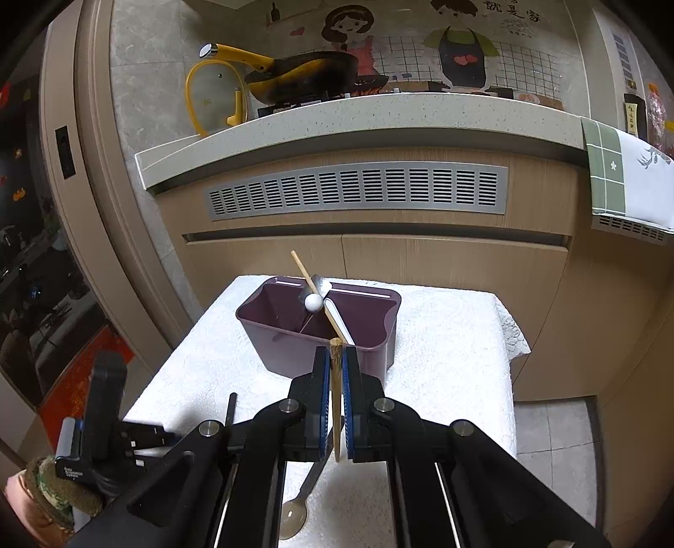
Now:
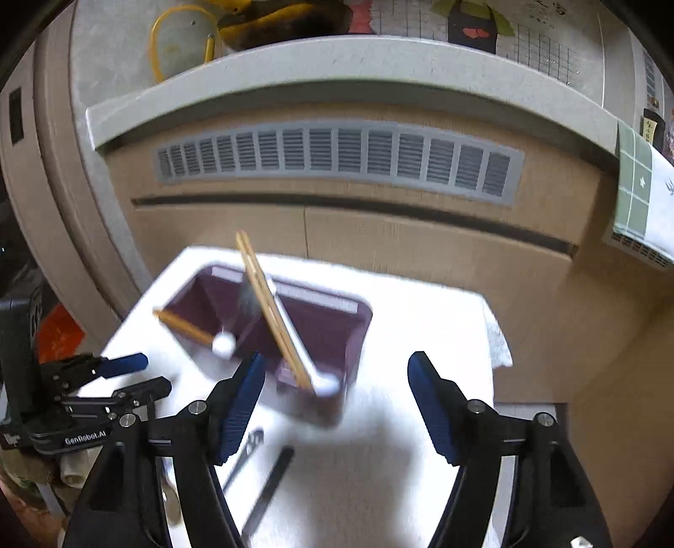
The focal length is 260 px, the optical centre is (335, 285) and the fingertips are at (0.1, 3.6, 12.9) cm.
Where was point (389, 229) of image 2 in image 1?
[410, 246]
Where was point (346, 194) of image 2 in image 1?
[374, 221]
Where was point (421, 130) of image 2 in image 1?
[424, 163]
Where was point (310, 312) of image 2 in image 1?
[355, 303]
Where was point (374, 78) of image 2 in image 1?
[384, 128]
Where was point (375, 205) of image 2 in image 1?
[397, 227]
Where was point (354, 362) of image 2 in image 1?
[390, 330]
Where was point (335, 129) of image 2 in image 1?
[360, 169]
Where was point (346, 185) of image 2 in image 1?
[372, 213]
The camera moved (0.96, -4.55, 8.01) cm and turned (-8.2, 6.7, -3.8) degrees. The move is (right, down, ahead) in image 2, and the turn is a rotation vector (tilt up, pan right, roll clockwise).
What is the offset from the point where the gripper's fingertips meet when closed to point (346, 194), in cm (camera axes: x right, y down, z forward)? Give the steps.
Same point in image 1: (374, 221)
Lens distortion: small
Corrected for the turn = (374, 221) rotated by (8.2, -6.7, 3.8) degrees = (350, 183)
Parallax in y = 183 - 194 = -11 px
Pixels from centre = 183 - 285 = -102 px
Depth = (focal length * move down - pixels from centre * move ahead) / parallax = (260 * (-4.55) - (-102) * 8.01) / (-11) = (-1183 - (-817.02)) / (-11) = -365.98 / (-11) = 33.3 cm
Right of the camera ~ 1.5 cm
Down from the camera ~ -12.1 cm
From the fingertips = (right, down, depth) - fingertips = (1.5, -12.1, 33.3) - (0.1, 3.6, 12.9) = (1.4, -15.7, 20.4) cm
Would the fingertips close on that exact spot? no
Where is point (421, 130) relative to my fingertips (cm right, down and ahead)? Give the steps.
Same point in image 1: (424, 163)
Lens distortion: too large to triangulate
Estimated depth ~ 25.0 cm
Right of the camera ~ 9.9 cm
Down from the camera ~ -18.0 cm
From the fingertips = (right, down, depth) - fingertips = (9.9, -18.0, 25.0) - (0.1, 3.6, 12.9) = (9.8, -21.6, 12.1) cm
Would the fingertips close on that exact spot? no
